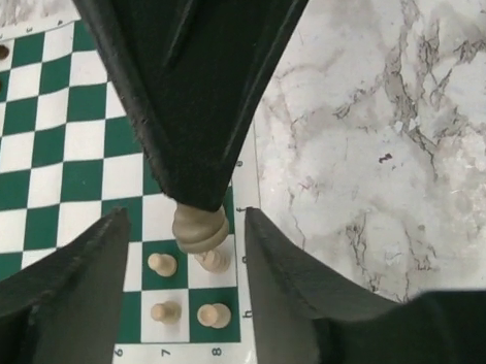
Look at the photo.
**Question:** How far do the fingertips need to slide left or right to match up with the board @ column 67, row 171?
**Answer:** Best guess: 11.3 cm left.

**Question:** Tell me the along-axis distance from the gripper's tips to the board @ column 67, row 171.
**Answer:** Still 16.2 cm.

